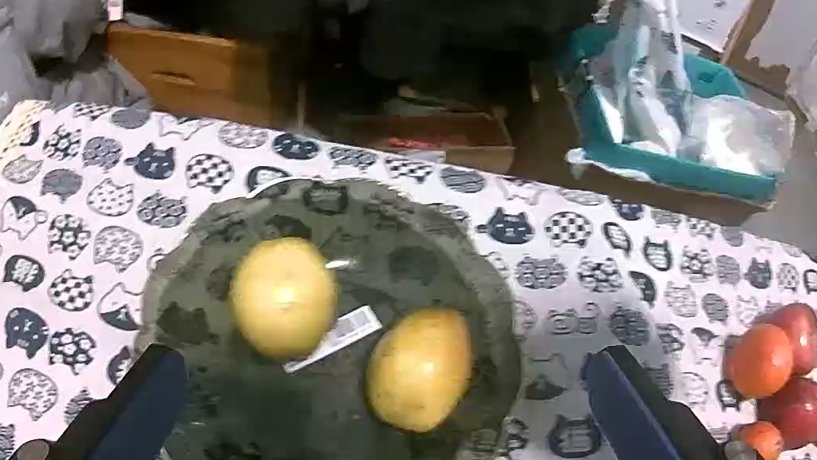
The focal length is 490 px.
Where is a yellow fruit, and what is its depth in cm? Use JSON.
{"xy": [421, 365], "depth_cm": 27.0}
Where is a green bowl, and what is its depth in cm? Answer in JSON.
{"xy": [297, 451], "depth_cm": 28.6}
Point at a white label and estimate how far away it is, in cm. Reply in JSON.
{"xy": [355, 325], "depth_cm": 34.3}
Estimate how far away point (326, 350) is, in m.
0.33
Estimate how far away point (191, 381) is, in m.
0.30
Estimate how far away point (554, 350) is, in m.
0.33
